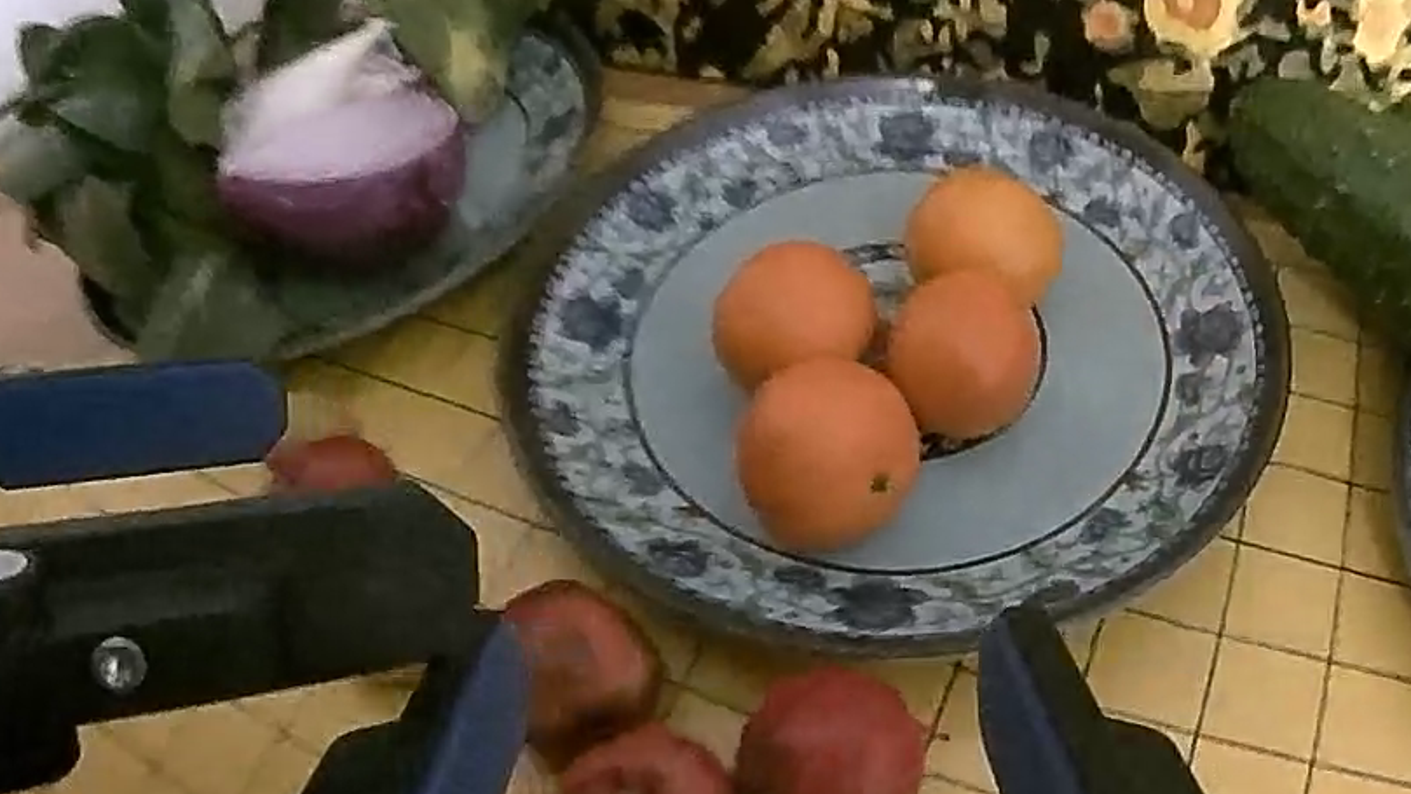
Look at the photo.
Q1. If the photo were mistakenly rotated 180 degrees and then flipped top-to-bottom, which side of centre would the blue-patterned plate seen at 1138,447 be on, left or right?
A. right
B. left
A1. B

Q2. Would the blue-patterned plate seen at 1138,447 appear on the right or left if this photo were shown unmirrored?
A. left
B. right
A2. B

